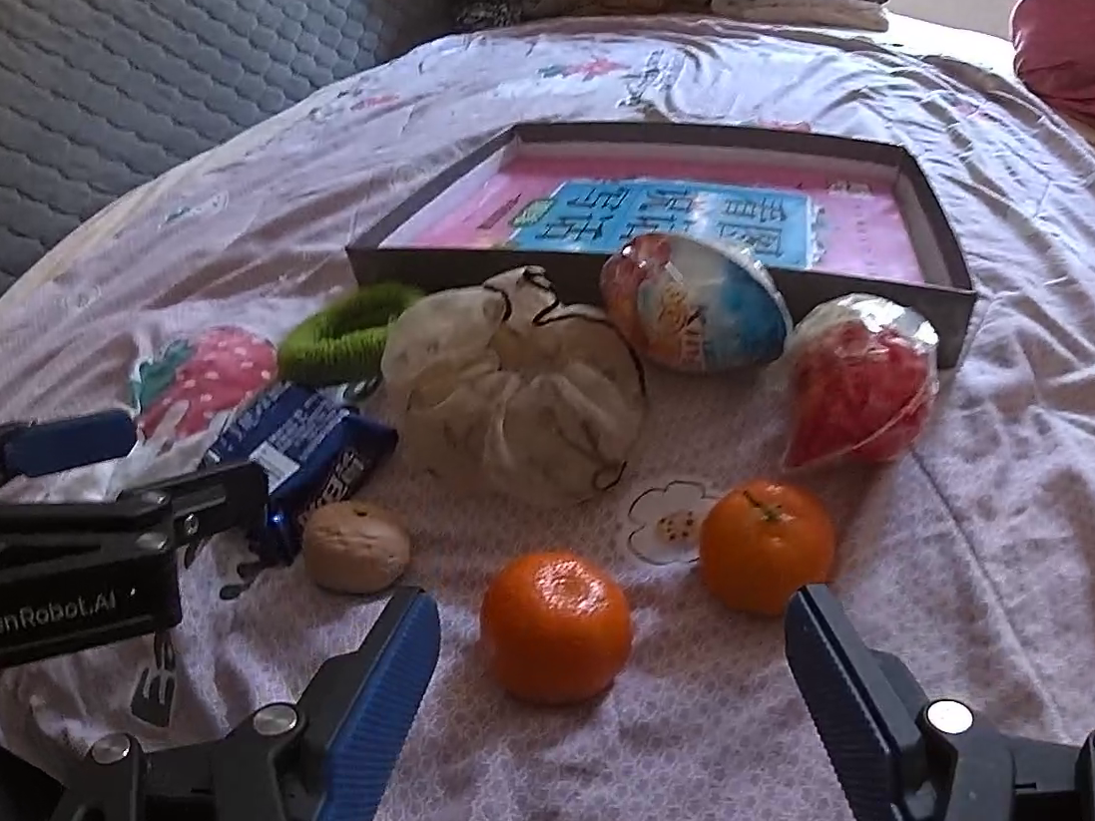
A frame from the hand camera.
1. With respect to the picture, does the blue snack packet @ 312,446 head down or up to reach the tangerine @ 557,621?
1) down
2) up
1
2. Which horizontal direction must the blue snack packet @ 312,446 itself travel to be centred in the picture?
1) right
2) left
1
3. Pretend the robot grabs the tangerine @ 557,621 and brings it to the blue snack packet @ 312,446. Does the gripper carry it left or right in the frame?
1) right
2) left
2
